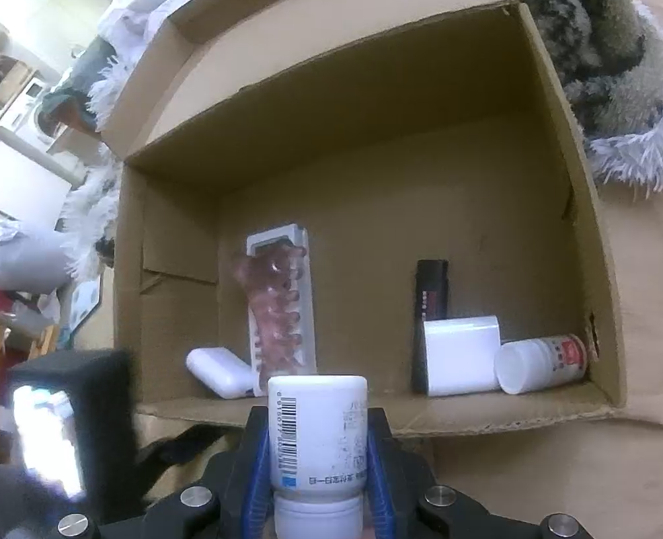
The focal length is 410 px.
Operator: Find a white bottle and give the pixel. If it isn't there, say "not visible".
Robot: (x=318, y=454)
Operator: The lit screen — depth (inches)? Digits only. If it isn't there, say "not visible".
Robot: 4.6
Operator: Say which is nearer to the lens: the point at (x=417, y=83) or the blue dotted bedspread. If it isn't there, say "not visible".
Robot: not visible
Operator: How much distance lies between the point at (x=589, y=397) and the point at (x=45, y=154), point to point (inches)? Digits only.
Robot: 120.4
